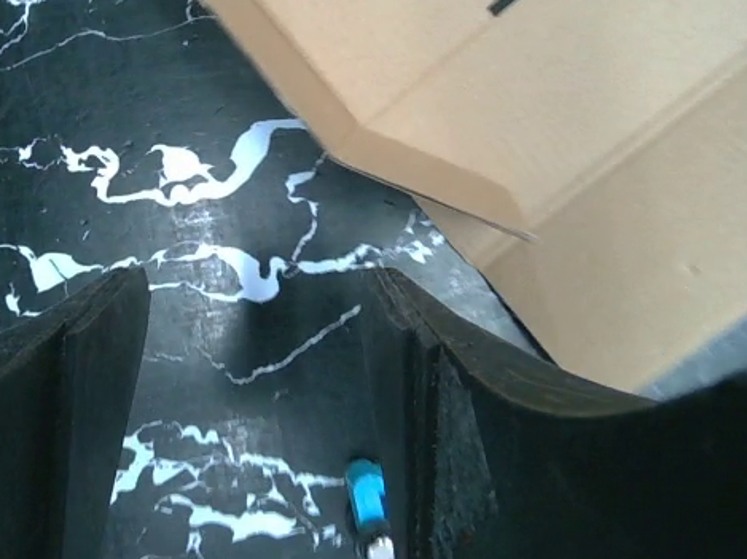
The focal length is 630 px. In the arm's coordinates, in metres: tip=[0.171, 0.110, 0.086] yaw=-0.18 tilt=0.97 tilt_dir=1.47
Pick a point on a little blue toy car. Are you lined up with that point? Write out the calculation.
Little blue toy car: at (371, 529)
Where the gripper would land, going straight down: (278, 272)
Gap right in the image ≈ 0.032 m
Gap up in the image ≈ -0.081 m
Image right, in the arm's axes = (cos(yaw), sin(yaw)) = (cos(-0.18), sin(-0.18)) = (0.984, -0.179)
Image up, in the arm's axes = (-sin(yaw), cos(yaw)) = (0.179, 0.984)
Move = gap right × image right + gap up × image up = 0.032 × (0.984, -0.179) + (-0.081) × (0.179, 0.984) = (0.017, -0.085) m
New position = tip + move = (0.171, 0.110) + (0.017, -0.085) = (0.188, 0.025) m
Length of the move = √(0.017² + (-0.085)²) = 0.087 m
Lined up (within 0.02 m)? 0.087 ≥ 0.02, so no
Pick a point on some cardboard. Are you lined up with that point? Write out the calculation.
Cardboard: at (542, 97)
Where the gripper would land, going straight down: (278, 272)
Gap right in the image ≈ 0.093 m
Gap up in the image ≈ 0.061 m
Image right, in the arm's axes = (cos(yaw), sin(yaw)) = (cos(-0.18), sin(-0.18)) = (0.984, -0.179)
Image up, in the arm's axes = (-sin(yaw), cos(yaw)) = (0.179, 0.984)
Move = gap right × image right + gap up × image up = 0.093 × (0.984, -0.179) + 0.061 × (0.179, 0.984) = (0.102, 0.043) m
New position = tip + move = (0.171, 0.110) + (0.102, 0.043) = (0.273, 0.153) m
Length of the move = √(0.102² + 0.043²) = 0.111 m
Lined up (within 0.02 m)? 0.111 ≥ 0.02, so no
